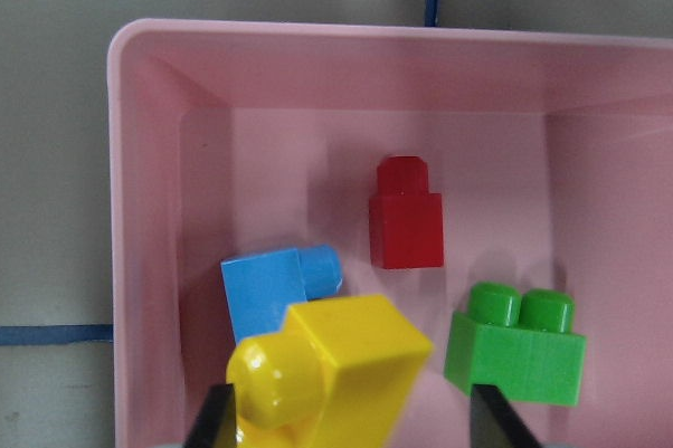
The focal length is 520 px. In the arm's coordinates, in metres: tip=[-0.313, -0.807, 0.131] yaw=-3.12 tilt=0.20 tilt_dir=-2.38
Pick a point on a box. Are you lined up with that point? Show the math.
Box: at (254, 130)
Spot straight below the gripper: (347, 385)
Gap right in the image: about -0.029 m
Gap up in the image: about 0.109 m
Image right, in the arm's axes = (cos(yaw), sin(yaw)) = (cos(-3.12), sin(-3.12)) = (-1.000, -0.022)
Image up, in the arm's axes = (-sin(yaw), cos(yaw)) = (0.022, -1.000)
Move = gap right * image right + gap up * image up = -0.029 * (-1.000, -0.022) + 0.109 * (0.022, -1.000) = (0.031, -0.108) m
Goal = tip + move = (-0.313, -0.807) + (0.031, -0.108) = (-0.282, -0.915) m
Distance to move = sqrt(0.031^2 + (-0.108)^2) = 0.112 m
Lined up (within 0.02 m)? 0.112 >= 0.02, so no
